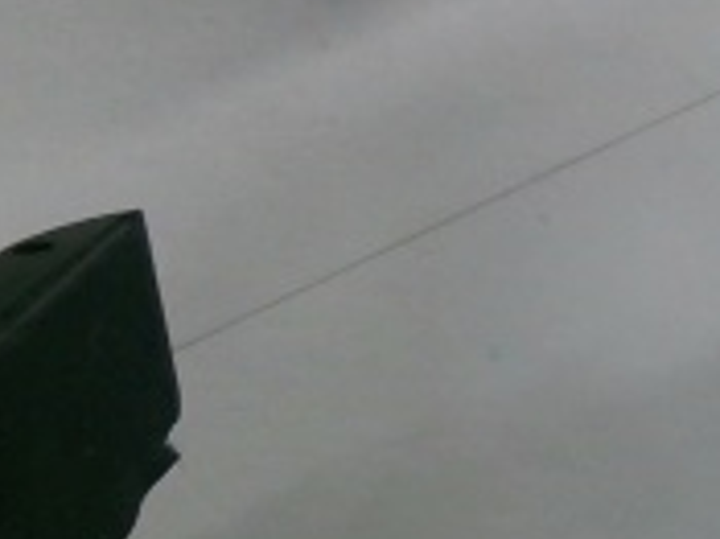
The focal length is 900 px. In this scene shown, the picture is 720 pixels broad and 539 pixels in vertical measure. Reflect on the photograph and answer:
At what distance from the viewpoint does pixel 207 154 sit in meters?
0.16

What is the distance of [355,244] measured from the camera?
145mm

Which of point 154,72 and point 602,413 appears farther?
point 154,72

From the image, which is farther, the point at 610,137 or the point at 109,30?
the point at 109,30

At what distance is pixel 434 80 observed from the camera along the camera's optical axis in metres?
0.16

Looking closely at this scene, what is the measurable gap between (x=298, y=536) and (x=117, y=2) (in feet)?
0.34

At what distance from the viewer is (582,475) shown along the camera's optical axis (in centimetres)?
12.3

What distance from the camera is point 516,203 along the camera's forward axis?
14.6 cm

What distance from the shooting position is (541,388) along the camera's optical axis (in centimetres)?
13.0

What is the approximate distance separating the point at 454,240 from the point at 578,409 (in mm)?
34

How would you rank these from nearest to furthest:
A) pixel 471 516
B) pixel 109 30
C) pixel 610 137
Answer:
pixel 471 516, pixel 610 137, pixel 109 30

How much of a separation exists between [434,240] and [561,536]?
51 mm

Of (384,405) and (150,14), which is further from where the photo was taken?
(150,14)

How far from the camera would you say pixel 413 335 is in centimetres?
13.7

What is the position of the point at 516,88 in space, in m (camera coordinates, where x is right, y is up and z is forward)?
(0.028, 0.032, 0.157)

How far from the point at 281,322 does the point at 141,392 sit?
0.176ft

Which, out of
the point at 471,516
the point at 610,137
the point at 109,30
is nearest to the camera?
the point at 471,516

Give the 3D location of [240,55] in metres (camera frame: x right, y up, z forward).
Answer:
(-0.019, 0.037, 0.166)

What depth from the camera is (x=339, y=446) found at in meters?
0.13

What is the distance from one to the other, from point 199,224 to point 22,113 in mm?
37

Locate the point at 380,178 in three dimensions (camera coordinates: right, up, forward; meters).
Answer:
(0.004, 0.015, 0.151)

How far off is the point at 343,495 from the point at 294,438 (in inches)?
0.44

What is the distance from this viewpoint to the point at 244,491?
0.13 metres
